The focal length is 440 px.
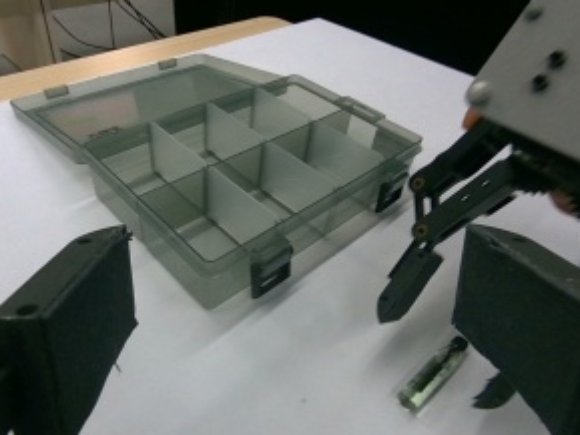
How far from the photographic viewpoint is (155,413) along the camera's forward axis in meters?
0.188

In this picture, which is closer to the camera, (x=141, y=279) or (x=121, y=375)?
(x=121, y=375)

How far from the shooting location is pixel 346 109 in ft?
1.153

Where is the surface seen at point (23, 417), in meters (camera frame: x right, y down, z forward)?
(-0.042, 0.032, 0.066)

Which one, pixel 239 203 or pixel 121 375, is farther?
pixel 239 203

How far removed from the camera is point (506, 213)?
0.338 m

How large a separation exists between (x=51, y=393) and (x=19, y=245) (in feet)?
0.724

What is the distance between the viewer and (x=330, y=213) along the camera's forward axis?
267 millimetres

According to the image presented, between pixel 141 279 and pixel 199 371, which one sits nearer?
pixel 199 371

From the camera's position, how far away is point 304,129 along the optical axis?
315 mm

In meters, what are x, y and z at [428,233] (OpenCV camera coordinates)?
(0.062, 0.007, 0.201)

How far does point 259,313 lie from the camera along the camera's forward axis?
9.33 inches

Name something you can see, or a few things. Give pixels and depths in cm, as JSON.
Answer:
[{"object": "tube", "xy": [432, 375], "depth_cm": 21.8}]

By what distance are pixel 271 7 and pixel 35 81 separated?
1.044 meters

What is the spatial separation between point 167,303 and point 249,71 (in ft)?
1.032

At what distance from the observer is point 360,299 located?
255mm

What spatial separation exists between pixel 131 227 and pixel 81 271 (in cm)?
19.7

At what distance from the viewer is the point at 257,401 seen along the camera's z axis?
0.654 ft
